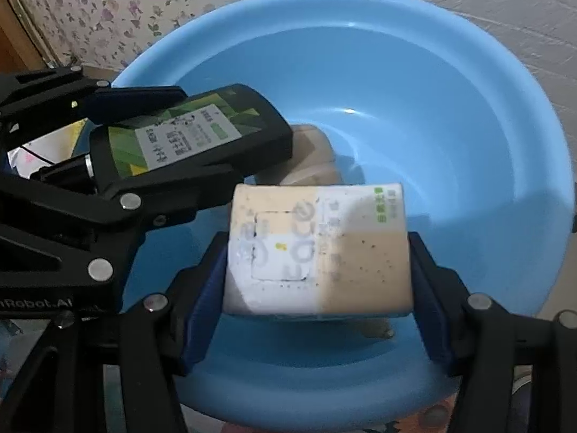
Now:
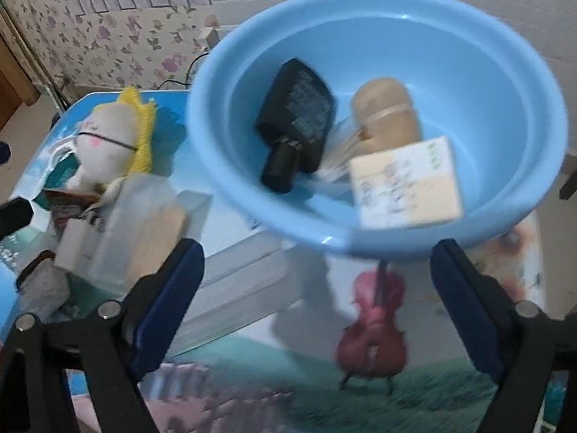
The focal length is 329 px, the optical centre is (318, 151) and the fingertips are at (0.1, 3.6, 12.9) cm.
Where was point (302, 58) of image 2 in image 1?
[247, 72]
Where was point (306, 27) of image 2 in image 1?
[252, 35]
